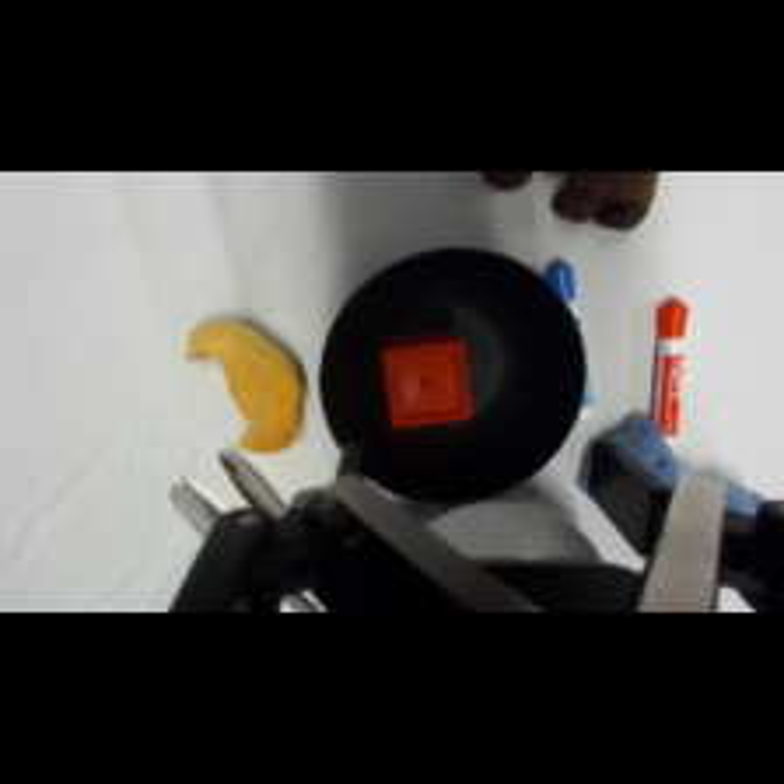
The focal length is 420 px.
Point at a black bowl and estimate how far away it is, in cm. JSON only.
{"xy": [526, 358], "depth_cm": 32.5}
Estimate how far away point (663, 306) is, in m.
0.328
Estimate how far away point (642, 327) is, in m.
0.333
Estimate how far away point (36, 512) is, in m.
0.369
